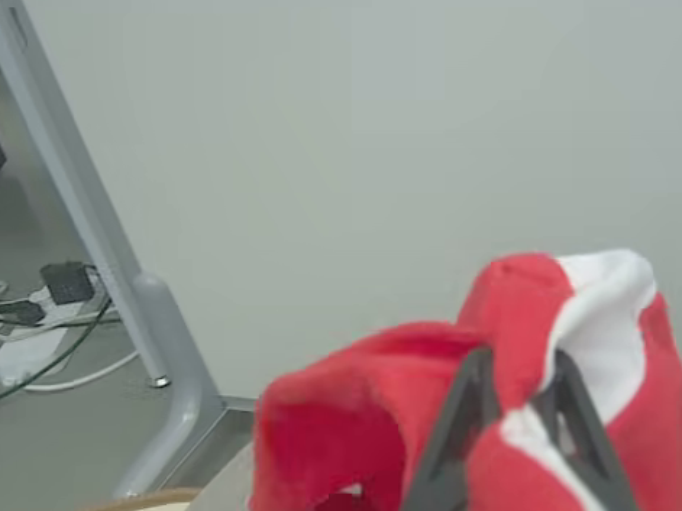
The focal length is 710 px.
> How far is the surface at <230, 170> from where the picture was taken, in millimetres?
695 millimetres.
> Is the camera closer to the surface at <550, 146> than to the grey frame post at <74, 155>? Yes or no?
Yes.
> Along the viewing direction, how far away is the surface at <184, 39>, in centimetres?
64.1 centimetres.
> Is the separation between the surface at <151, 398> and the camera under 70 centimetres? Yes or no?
No.
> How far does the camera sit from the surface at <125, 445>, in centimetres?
100.7 centimetres.
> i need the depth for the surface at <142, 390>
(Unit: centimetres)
109.0 centimetres.
